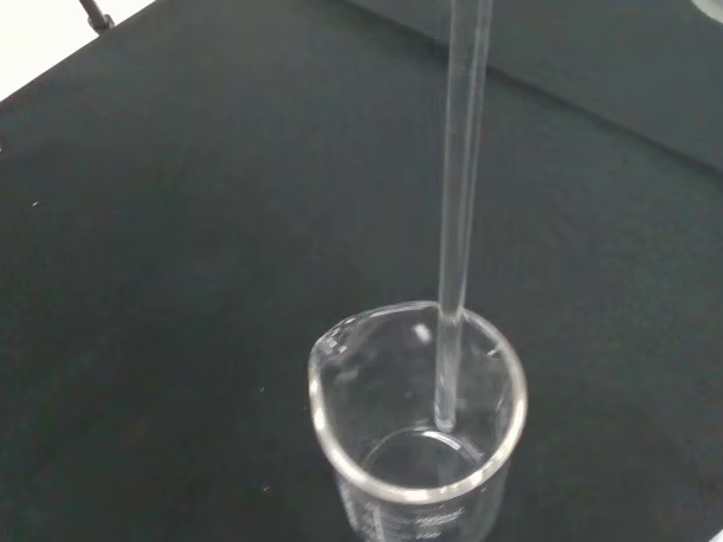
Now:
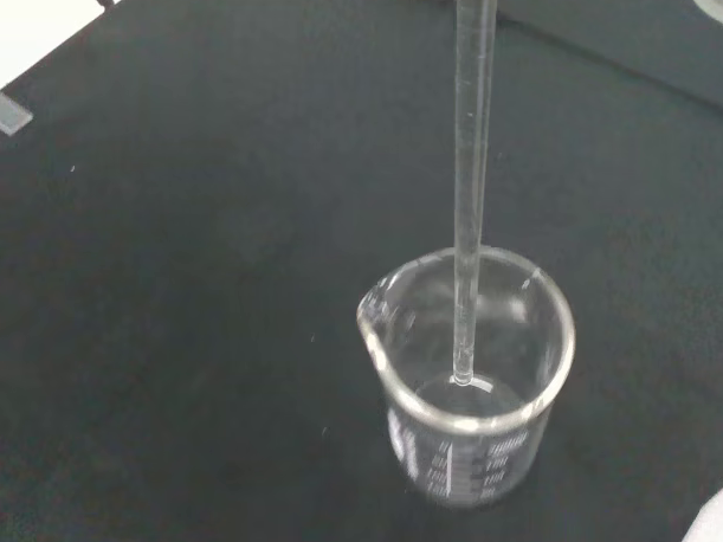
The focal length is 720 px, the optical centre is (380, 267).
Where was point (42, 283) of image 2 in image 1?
out of view
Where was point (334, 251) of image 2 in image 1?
[295, 296]
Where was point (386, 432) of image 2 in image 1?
[335, 486]
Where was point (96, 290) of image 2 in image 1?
[47, 329]
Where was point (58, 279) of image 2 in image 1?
[9, 316]
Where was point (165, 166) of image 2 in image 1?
[130, 203]
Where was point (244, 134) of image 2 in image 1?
[213, 173]
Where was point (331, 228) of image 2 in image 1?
[294, 273]
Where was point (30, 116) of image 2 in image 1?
[0, 148]
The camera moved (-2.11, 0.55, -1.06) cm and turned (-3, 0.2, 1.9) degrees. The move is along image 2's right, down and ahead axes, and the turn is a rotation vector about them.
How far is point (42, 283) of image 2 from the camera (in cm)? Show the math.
Match in image 1: out of view, so can't triangulate
Estimated depth: about 38.9 cm
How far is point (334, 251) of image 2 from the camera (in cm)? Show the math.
Match in image 1: (295, 296)
Lens distortion: small
Corrected for the turn = (295, 296) rotated by (3, -0.2, -1.9) degrees = (293, 261)
Disparity in x = 293 - 334 = -41 px
Pixels from centre = 293 - 380 = -87 px
Depth = (focal length * move right - pixels from centre * move ahead) / disparity = (720 * (-2.11) - (-87) * (-1.06)) / (-41) = (-1519.2 - 92.22) / (-41) = -1611.42 / (-41) = 39.3 cm
